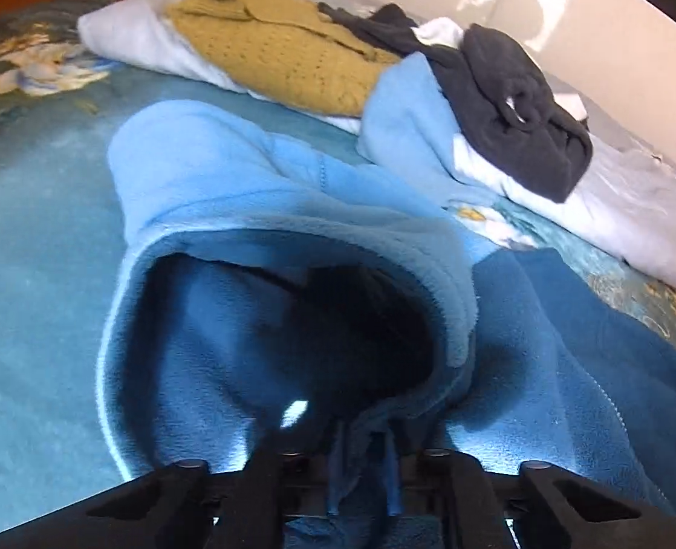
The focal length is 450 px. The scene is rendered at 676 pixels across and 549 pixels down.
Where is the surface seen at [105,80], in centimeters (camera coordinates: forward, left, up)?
(43.3, 26.4, 22.8)

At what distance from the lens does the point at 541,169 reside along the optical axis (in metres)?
0.430

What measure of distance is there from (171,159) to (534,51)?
68.91 inches

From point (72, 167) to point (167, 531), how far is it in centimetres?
31.7

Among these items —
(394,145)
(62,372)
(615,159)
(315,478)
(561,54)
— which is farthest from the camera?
(561,54)

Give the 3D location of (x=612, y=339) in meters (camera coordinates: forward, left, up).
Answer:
(0.285, -0.200, -0.042)

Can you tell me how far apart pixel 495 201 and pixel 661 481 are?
0.318 metres

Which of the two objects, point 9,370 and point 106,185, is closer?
point 9,370

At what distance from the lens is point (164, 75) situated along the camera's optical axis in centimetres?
46.8

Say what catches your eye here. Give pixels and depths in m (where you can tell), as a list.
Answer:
- black garment [519,103]: 0.430 m
- pale sheet [657,217]: 0.519 m
- olive knit [282,42]: 0.419 m
- blue fleece hooded jacket [271,231]

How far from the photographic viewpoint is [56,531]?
0.193 ft

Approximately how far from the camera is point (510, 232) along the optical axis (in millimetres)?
413

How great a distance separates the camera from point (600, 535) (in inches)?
2.29

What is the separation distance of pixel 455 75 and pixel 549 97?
11.7cm

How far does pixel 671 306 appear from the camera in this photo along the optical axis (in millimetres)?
432

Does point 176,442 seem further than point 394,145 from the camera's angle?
No

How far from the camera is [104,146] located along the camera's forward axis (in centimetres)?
33.1

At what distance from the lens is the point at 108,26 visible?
44.5 cm
